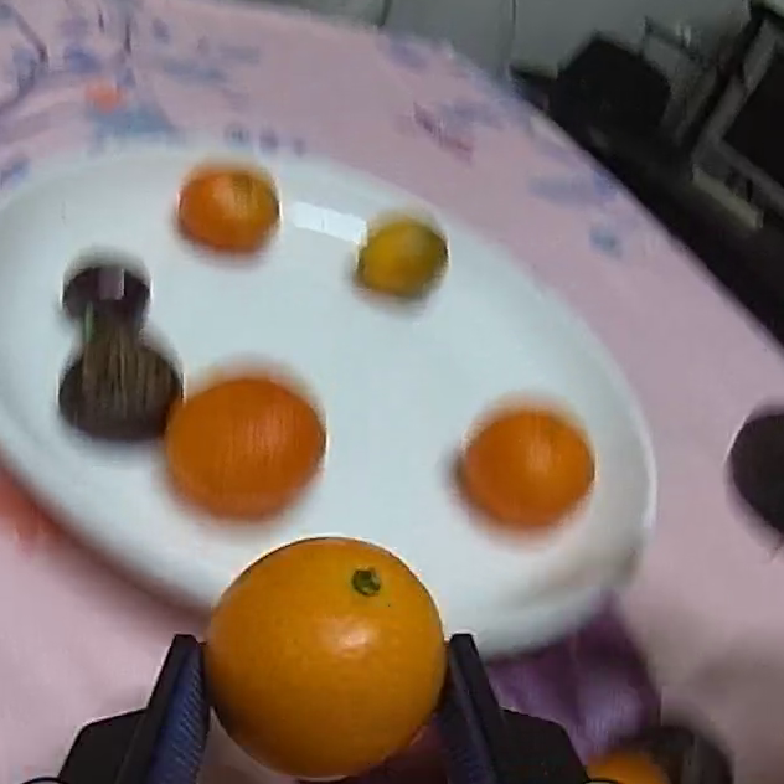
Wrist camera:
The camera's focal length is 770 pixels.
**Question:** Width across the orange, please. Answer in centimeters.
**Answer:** It measures about 3.6 cm.

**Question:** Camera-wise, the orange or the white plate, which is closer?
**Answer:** That would be the orange.

